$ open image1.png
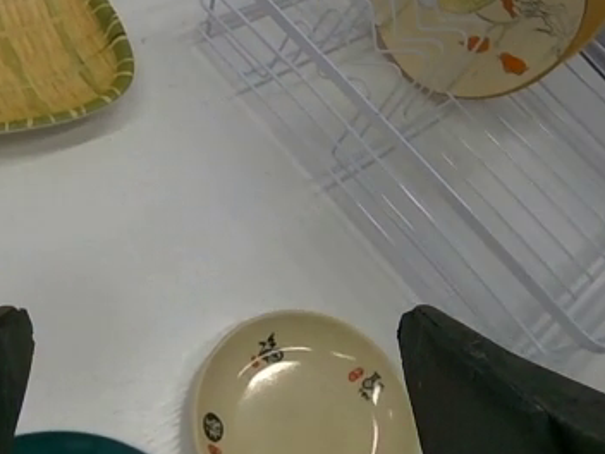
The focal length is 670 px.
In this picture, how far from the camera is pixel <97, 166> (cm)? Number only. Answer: 47.7
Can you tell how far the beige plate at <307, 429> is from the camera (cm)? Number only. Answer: 43.2
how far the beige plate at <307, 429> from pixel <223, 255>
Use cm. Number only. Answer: 13.3
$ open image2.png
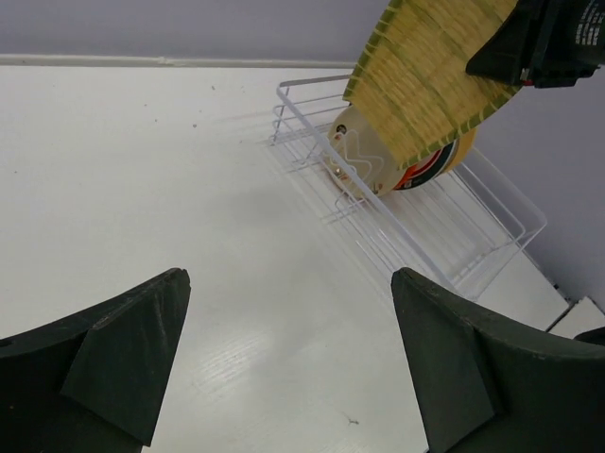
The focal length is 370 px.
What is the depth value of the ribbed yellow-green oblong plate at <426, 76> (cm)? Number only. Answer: 39.9
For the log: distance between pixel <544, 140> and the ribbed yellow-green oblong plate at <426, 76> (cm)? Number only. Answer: 45.8
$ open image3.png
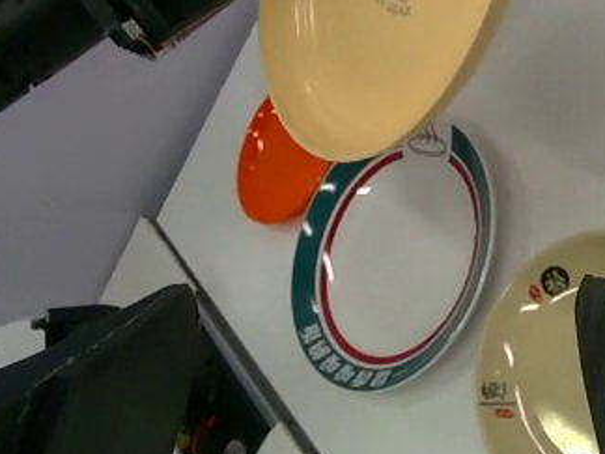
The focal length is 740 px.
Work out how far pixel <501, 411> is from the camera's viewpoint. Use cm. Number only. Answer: 41.1
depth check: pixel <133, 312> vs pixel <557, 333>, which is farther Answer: pixel <557, 333>
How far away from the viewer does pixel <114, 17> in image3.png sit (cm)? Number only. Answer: 37.2
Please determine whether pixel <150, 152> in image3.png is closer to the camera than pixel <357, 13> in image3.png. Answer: No.
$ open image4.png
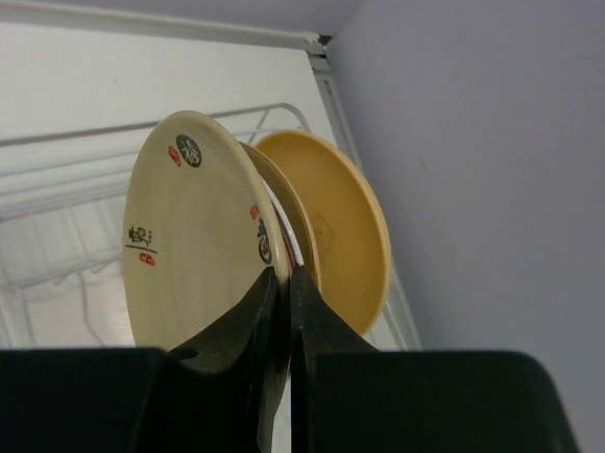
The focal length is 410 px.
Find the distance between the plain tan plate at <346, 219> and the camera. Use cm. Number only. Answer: 31.8
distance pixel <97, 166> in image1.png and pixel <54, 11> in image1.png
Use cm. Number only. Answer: 13.9
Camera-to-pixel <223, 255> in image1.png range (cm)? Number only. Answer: 47.7
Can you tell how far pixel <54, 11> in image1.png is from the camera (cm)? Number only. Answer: 51.5
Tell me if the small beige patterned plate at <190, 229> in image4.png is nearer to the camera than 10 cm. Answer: No.
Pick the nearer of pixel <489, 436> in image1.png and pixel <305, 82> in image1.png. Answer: pixel <489, 436> in image1.png
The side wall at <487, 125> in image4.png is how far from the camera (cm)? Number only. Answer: 46.0
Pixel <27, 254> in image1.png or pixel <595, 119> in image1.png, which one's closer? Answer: pixel <27, 254> in image1.png
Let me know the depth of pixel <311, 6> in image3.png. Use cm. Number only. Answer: 39.8
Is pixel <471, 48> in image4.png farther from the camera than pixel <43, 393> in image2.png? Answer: Yes.
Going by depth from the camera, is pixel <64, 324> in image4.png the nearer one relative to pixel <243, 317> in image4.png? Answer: No.
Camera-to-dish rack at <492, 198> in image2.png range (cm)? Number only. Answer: 80.5
